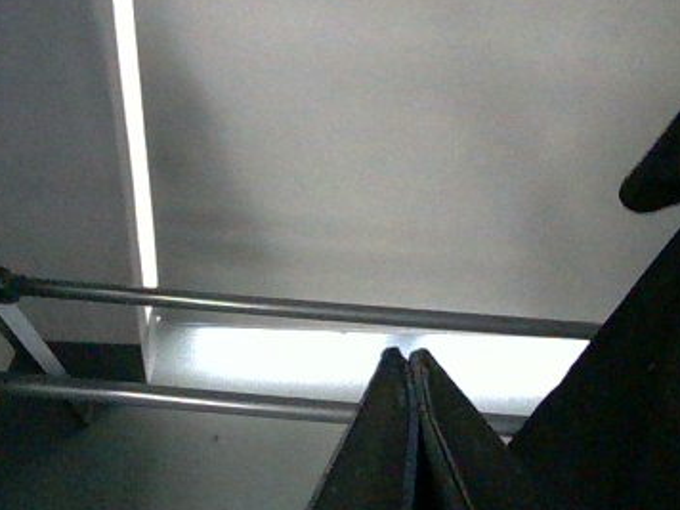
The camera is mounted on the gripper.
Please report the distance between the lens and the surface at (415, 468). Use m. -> 0.079 metres.
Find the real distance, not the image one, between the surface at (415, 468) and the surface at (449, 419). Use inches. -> 0.3 inches.
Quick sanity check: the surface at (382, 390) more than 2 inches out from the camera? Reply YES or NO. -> YES.
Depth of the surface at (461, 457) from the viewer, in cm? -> 7.8 centimetres.
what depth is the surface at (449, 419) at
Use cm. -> 8.4 centimetres.
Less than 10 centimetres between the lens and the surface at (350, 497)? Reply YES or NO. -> YES.
